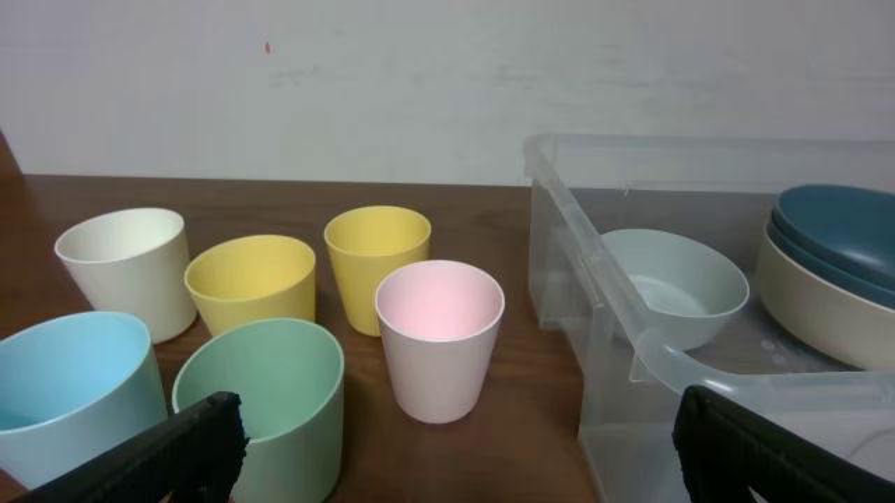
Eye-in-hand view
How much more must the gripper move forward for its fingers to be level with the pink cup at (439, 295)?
18.9 cm.
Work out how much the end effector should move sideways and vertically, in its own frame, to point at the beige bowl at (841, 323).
Right 26.6 cm / down 10.5 cm.
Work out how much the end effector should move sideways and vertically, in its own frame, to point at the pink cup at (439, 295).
Left 0.7 cm / down 8.7 cm.
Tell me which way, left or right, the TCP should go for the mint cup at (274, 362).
Left.
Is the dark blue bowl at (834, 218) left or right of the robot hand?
Right.
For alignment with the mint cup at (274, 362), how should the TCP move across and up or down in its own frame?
Left 9.7 cm / down 9.4 cm.
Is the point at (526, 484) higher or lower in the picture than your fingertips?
Lower.
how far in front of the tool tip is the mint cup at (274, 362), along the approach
12.9 cm.
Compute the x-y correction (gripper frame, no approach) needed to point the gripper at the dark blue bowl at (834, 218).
Right 28.2 cm / down 5.1 cm.
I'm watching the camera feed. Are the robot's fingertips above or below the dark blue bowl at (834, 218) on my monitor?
Below.
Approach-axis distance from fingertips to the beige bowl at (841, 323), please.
18.3 cm.
